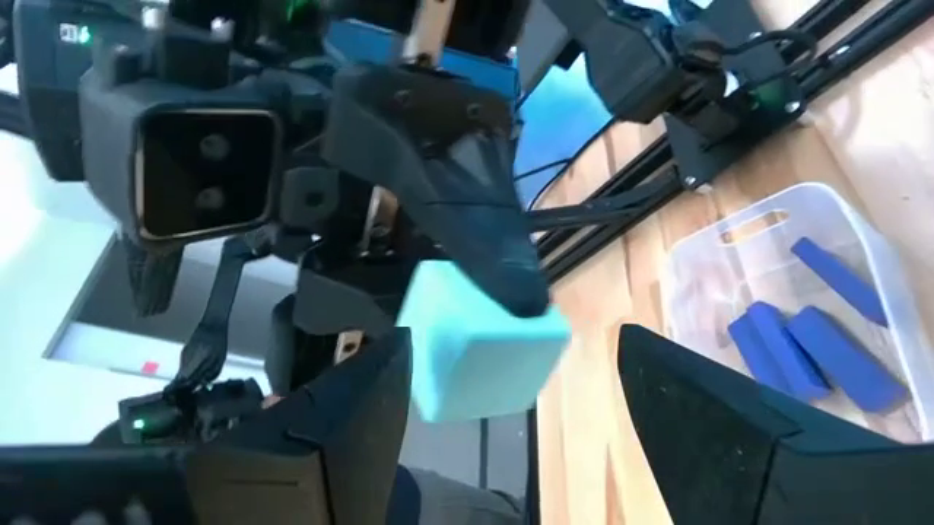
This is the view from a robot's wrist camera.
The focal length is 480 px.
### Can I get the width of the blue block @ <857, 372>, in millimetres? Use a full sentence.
To fit around the blue block @ <857, 372>, the fingers should spread 27 millimetres.

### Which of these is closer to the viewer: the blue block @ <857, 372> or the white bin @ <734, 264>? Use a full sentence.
The blue block @ <857, 372> and the white bin @ <734, 264> differ in depth, and the closer of them is the blue block.

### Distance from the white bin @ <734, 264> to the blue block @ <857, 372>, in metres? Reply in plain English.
Straight-line distance, the blue block @ <857, 372> to the white bin @ <734, 264>: 0.143 metres.

